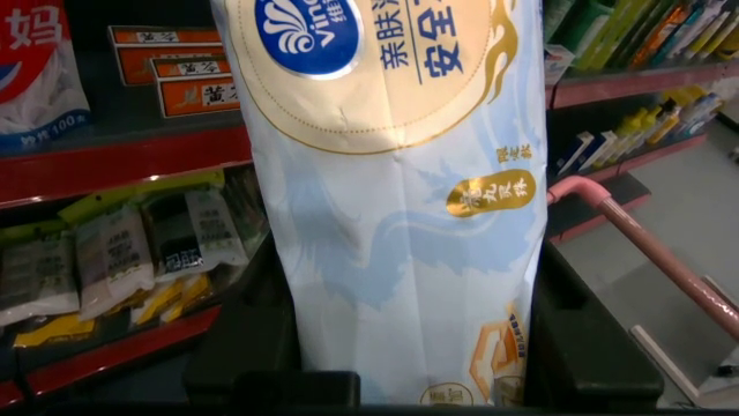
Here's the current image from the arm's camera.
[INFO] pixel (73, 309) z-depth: 59.8 cm.
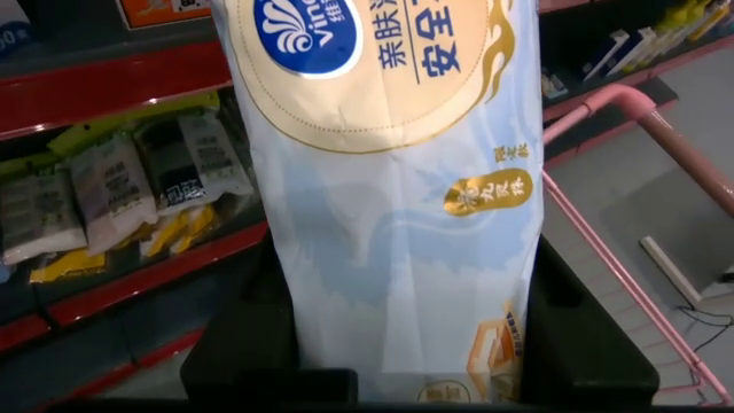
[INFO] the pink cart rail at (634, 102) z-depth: 47.2 cm.
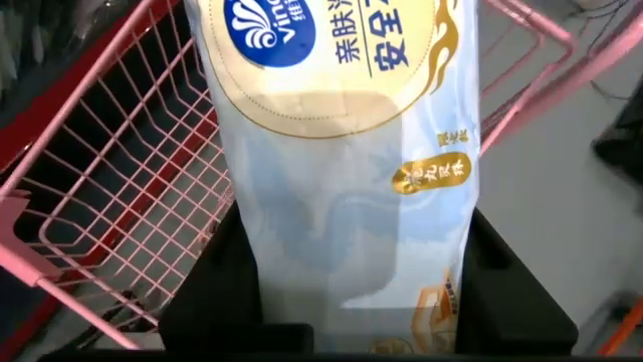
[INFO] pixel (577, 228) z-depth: 104.4 cm.
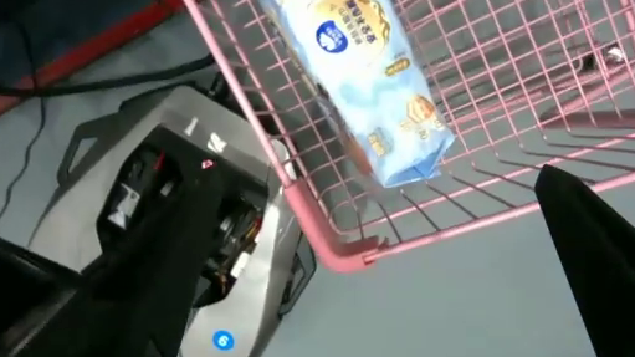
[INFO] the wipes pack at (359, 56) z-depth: 29.8 cm.
